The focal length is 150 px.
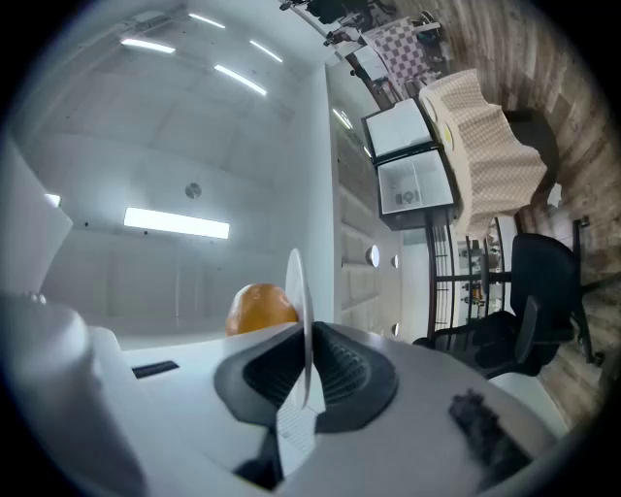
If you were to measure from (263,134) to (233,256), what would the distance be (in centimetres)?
321.8

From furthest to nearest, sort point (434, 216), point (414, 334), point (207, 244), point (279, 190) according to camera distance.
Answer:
1. point (414, 334)
2. point (279, 190)
3. point (207, 244)
4. point (434, 216)

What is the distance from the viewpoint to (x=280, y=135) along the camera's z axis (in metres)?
3.568

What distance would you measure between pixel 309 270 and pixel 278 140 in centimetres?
369.3

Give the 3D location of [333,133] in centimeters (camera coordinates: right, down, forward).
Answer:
(45.1, -236.2, 254.4)

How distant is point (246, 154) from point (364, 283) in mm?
5357

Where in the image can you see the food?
(258, 309)

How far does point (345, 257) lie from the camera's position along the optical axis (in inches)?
194.60

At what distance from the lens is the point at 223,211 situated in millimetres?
2490

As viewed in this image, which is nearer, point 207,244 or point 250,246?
point 207,244

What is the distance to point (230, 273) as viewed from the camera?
246.0cm

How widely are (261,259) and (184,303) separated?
163.3cm

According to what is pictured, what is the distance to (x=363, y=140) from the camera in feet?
18.277

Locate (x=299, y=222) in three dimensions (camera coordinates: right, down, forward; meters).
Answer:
(-0.229, -0.484, 2.743)

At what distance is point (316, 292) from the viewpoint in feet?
7.366

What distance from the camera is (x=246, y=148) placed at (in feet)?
9.418

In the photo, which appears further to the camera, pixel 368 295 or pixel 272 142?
pixel 368 295

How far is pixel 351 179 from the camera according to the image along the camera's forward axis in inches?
211.69

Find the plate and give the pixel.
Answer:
(300,301)
